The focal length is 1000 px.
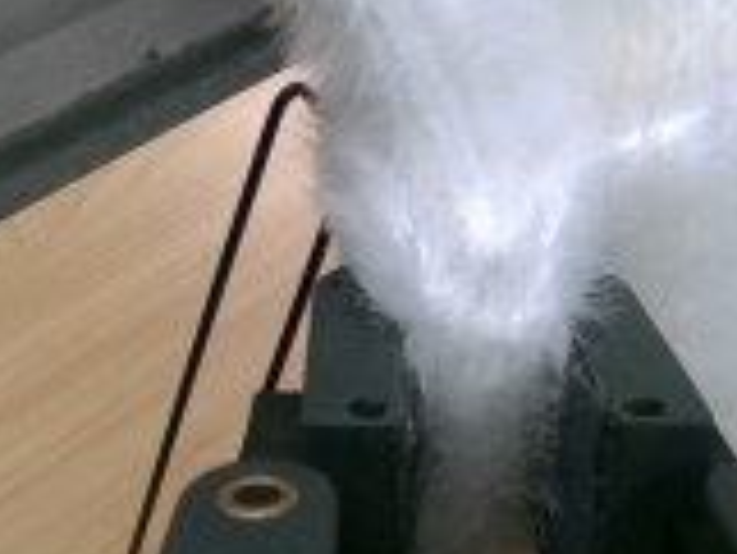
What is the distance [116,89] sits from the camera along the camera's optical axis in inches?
61.16

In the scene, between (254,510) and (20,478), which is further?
(20,478)

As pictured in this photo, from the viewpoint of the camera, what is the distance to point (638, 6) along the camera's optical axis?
0.322ft

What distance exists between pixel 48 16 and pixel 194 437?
149.4 cm

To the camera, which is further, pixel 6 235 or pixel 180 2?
pixel 180 2

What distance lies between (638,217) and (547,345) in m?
0.024

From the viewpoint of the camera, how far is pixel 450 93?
0.088m

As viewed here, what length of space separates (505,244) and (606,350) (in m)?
0.013

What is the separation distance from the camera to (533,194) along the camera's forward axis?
92 millimetres

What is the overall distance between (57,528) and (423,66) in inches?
12.27

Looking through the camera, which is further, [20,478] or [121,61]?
[121,61]

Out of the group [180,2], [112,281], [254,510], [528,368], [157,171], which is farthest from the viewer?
[180,2]

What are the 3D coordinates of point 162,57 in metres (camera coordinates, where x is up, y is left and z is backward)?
(0.354, 0.333, -1.603)

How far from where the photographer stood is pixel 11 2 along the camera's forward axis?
1735mm

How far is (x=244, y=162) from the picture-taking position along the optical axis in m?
0.494

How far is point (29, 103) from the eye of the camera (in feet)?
5.025

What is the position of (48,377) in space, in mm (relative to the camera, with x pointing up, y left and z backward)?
(-41, 131, -403)

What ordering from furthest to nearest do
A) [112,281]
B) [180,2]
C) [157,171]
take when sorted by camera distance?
[180,2]
[157,171]
[112,281]

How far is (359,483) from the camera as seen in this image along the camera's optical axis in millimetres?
76

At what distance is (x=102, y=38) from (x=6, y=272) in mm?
1290

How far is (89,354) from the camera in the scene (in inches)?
16.14

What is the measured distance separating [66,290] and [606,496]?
1.279ft

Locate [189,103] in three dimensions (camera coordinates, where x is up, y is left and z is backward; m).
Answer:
(0.275, 0.283, -1.576)
